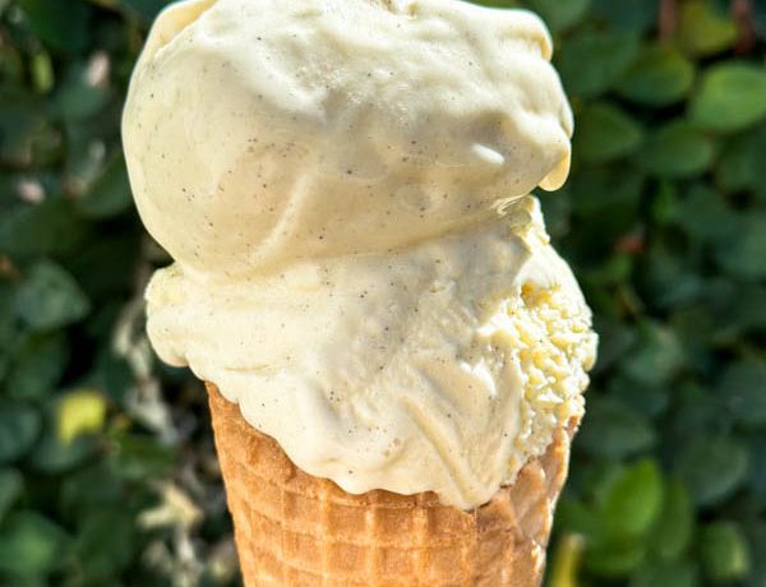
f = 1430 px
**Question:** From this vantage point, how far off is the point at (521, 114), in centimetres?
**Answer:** Approximately 22.0cm.

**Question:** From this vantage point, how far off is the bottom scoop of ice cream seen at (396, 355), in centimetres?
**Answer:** Approximately 21.7cm.

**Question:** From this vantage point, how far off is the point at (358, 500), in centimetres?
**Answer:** Approximately 22.5cm.

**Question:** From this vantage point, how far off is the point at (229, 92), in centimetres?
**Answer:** Approximately 21.1cm.

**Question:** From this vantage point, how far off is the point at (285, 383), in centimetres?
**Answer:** Approximately 21.8cm.

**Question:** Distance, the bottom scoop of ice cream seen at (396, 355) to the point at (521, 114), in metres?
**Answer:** Approximately 0.042m.

